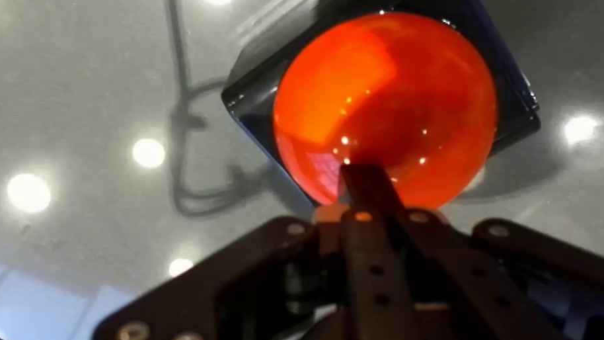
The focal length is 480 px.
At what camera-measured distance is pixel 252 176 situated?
1.036 ft

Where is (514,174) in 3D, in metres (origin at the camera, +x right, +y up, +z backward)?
(0.132, -0.003, -0.309)

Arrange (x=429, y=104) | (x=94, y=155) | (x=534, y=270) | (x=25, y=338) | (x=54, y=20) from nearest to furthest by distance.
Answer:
(x=534, y=270), (x=429, y=104), (x=54, y=20), (x=94, y=155), (x=25, y=338)

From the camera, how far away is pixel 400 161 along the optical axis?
0.608 feet

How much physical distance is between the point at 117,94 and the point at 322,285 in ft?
0.706

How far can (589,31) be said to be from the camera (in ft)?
0.868

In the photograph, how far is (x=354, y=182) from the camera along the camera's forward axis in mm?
154

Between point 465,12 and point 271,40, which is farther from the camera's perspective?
point 271,40

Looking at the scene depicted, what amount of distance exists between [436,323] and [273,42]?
158 mm

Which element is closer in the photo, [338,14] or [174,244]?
[338,14]

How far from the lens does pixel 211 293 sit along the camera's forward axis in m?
0.096

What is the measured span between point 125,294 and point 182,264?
0.056 metres

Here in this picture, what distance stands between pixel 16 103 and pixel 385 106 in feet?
0.790

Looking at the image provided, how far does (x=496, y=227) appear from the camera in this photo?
125mm

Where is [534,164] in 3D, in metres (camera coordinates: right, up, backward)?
(0.143, 0.004, -0.305)

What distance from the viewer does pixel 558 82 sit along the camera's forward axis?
0.279 metres

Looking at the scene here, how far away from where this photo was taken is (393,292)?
0.307 ft

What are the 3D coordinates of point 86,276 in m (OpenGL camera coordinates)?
(-0.163, -0.080, -0.363)

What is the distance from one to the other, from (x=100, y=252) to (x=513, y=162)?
0.947 ft

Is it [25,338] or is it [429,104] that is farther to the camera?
[25,338]

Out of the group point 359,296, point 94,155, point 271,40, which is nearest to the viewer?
point 359,296

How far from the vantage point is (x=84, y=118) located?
299 millimetres

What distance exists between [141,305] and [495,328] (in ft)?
0.209
